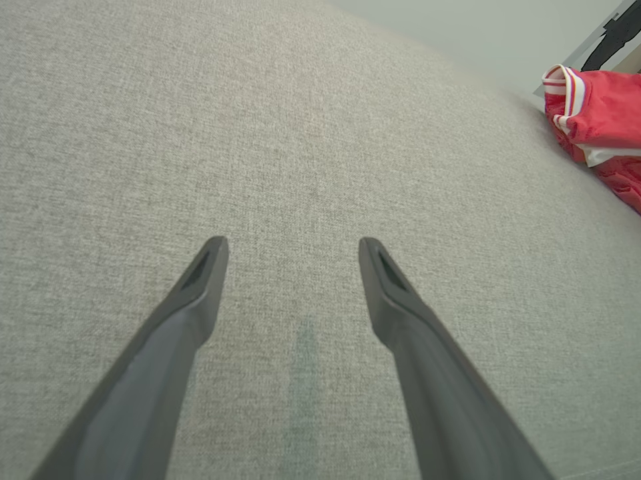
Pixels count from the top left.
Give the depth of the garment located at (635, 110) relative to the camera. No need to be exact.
about 32 cm
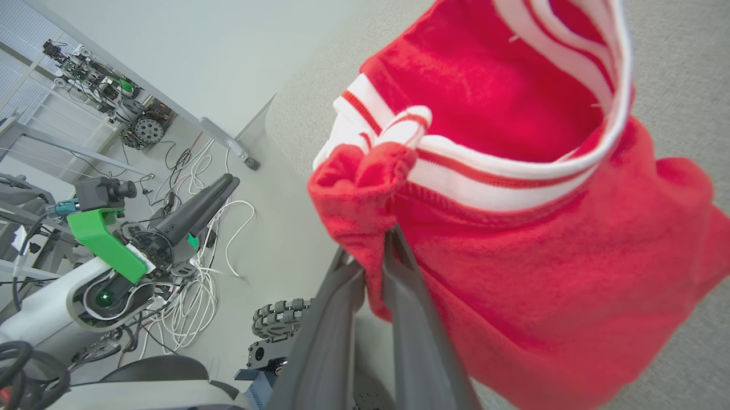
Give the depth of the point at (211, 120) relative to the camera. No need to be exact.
about 110 cm
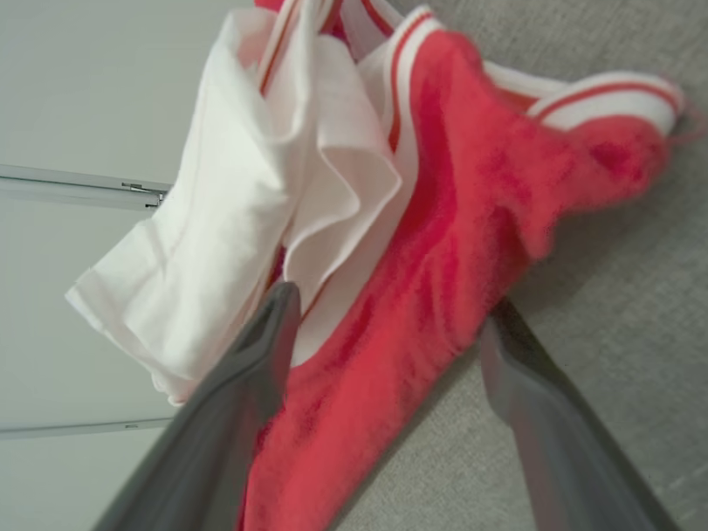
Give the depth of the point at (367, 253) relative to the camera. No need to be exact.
about 11 cm
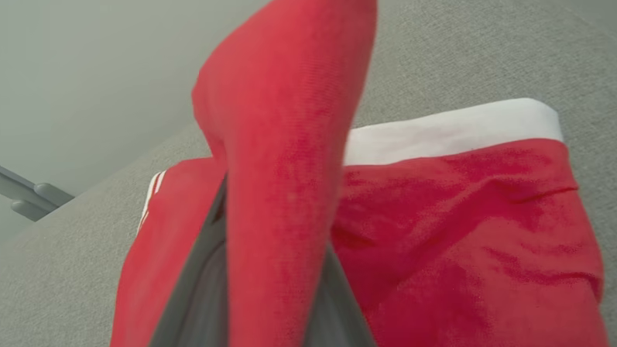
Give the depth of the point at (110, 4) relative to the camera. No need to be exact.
about 46 cm
